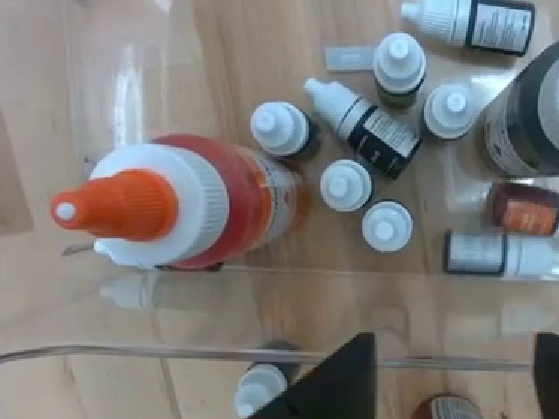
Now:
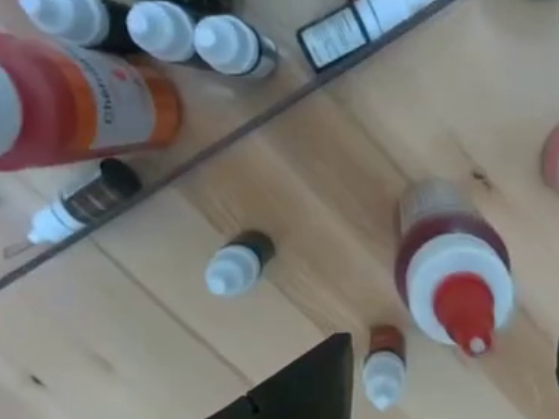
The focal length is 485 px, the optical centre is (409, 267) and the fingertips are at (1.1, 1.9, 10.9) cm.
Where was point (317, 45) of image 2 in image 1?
[459, 255]
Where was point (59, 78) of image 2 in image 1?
[255, 192]
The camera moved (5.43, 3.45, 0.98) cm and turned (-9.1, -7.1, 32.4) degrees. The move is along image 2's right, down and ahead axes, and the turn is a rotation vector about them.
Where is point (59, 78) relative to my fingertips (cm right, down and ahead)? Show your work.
Match in image 1: (255, 192)
Lens distortion: small
Without the rotation = (255, 192) rotated by (9.1, 7.1, -32.4) degrees = (277, 197)
Shift in x = 277 − 59 = 218 px
Pixels from centre = 277 − 409 = -132 px
Depth = (focal length × move right − pixels from centre × move ahead) / shift = (485 × 5.43 − (-132) × 0.98) / 218 = (2633.55 − (-129.36)) / 218 = 2762.91 / 218 = 12.7 cm
Right of the camera = (x − centre x) × depth / focal length = (59 − 409) × 12.7 / 485 = -9.2 cm
Down from the camera = (y − centre y) × depth / focal length = (78 − 267) × 12.7 / 485 = -4.9 cm
From the fingertips = (right, down, depth) − fingertips = (-9.2, -4.9, 12.7) − (1.1, 1.9, 10.9) = (-10.3, -6.8, 1.8) cm
Would the fingertips close on that exact spot? no
